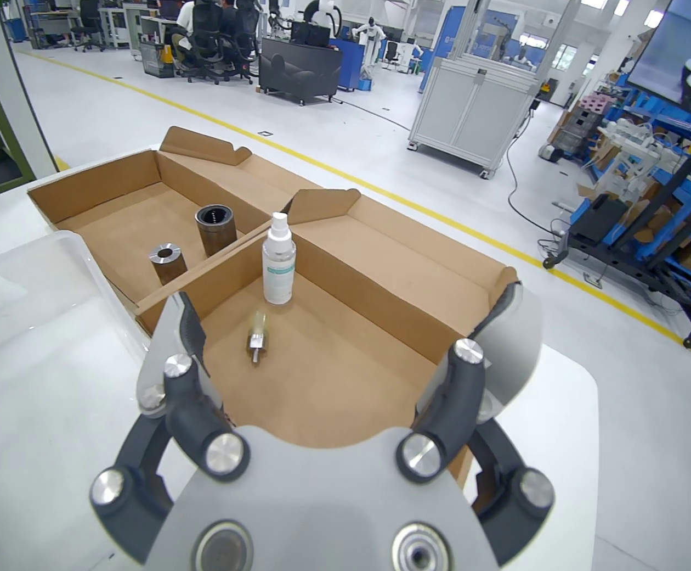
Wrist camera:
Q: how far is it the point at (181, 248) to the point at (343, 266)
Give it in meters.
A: 0.26
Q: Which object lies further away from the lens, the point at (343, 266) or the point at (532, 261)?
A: point at (532, 261)
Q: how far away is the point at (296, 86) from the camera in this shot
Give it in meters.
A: 3.17
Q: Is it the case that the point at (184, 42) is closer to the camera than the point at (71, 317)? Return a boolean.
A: False
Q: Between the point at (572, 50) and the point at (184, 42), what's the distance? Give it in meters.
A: 6.31
